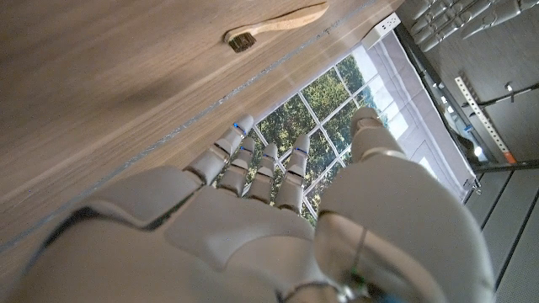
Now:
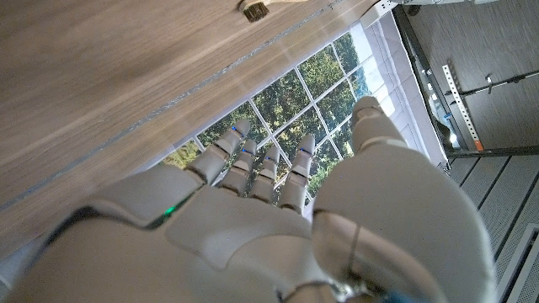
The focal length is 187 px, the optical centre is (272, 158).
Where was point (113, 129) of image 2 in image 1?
[105, 167]
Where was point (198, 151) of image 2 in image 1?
hidden
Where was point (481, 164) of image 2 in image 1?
[516, 178]
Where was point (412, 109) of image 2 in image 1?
[427, 124]
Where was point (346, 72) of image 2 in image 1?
[352, 93]
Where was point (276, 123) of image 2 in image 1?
[282, 148]
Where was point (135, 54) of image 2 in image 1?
[113, 93]
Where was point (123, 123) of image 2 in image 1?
[115, 161]
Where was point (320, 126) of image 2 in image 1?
[328, 148]
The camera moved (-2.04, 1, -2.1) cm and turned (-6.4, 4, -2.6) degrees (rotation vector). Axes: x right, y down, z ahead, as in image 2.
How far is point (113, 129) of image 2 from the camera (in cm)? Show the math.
In image 1: (105, 167)
Lens distortion: small
With the camera's turn undone = (105, 167) rotated by (6.4, -4, 2.6) degrees = (80, 138)
Parallax in x = 80 − 113 = -33 px
Pixels from centre = 80 − 272 = -192 px
Depth = (focal length × move right − pixels from centre × move ahead) / parallax = (187 × (-2.04) − (-192) × (-2.1)) / (-33) = (-381.48 − 403.2) / (-33) = -784.68 / (-33) = 23.8 cm
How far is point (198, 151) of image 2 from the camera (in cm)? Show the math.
In image 1: hidden, so can't triangulate
Depth by eye ≈ 53.1 cm
